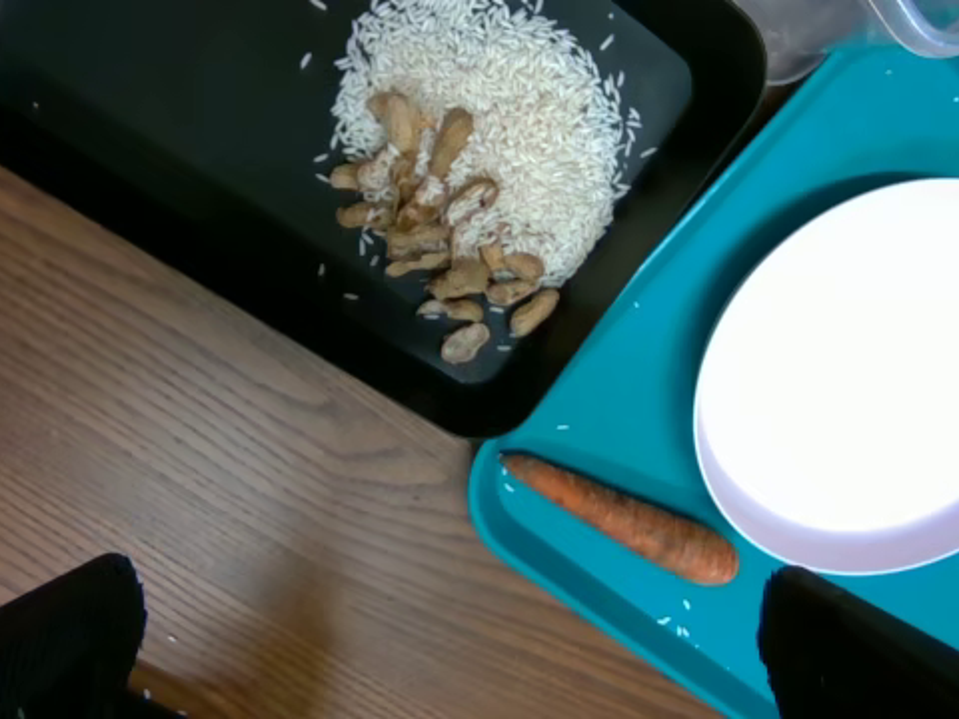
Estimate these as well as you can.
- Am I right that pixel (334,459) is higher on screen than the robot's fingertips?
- yes
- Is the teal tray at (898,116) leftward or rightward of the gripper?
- right
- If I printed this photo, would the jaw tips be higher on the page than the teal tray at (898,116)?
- no
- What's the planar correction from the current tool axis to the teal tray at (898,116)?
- right: 7.4 inches, up: 1.8 inches
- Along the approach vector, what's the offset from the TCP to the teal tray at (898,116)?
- ~8.7 inches
